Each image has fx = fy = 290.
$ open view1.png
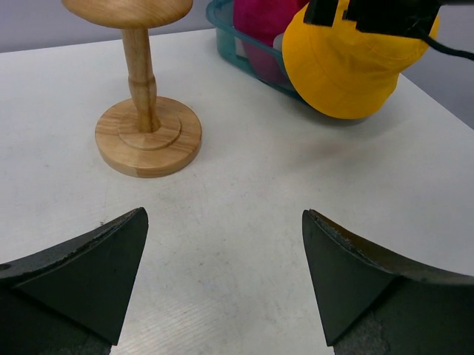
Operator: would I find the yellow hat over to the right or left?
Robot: Right.
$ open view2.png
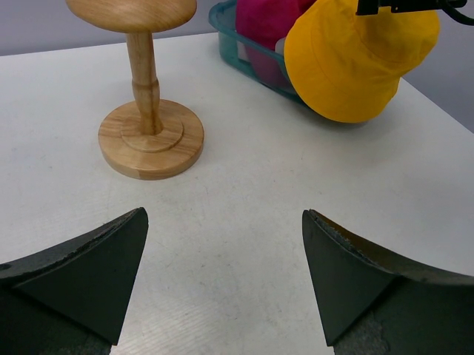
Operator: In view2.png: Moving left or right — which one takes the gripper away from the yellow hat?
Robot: Left.
